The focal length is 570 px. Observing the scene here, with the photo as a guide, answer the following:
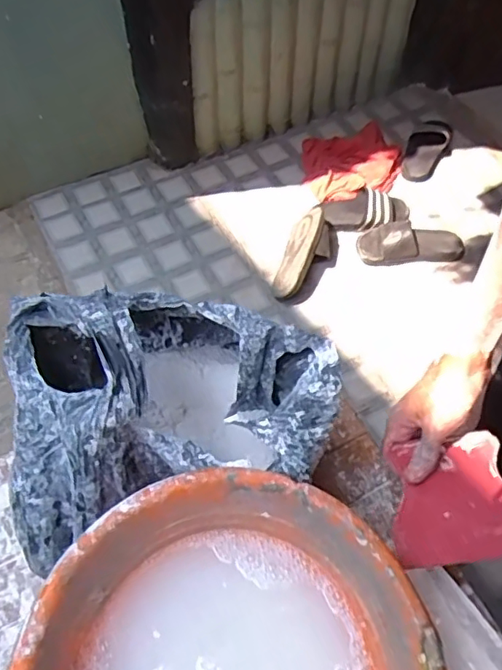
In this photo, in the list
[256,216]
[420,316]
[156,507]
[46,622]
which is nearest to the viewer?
[46,622]

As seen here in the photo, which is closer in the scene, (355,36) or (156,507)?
(156,507)

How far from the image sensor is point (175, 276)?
133.0 cm

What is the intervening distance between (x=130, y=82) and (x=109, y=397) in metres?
1.192

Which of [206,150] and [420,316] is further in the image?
[206,150]

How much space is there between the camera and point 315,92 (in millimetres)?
1541

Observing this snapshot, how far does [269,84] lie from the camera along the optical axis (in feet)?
4.687

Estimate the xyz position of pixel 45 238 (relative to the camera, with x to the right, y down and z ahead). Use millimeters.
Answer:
(-490, -231, 1346)

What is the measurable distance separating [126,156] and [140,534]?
125.6 cm

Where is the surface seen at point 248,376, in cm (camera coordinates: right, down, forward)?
(-0.2, 3.4, 47.3)

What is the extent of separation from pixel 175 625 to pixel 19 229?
115.2cm

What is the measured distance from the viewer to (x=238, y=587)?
1.550 ft

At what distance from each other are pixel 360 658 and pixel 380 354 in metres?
0.860

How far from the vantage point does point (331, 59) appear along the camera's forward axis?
1476mm

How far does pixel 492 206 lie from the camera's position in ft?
4.769

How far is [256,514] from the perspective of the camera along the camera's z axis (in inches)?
18.45

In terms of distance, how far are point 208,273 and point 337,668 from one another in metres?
0.996

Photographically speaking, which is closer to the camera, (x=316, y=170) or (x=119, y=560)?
(x=119, y=560)

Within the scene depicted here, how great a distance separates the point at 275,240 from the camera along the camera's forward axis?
4.592 ft

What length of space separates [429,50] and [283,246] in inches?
30.95

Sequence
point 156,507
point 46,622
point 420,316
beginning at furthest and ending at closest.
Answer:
point 420,316 → point 156,507 → point 46,622

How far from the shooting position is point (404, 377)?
1.231 m

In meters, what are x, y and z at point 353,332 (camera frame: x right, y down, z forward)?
(0.231, -0.008, 1.282)
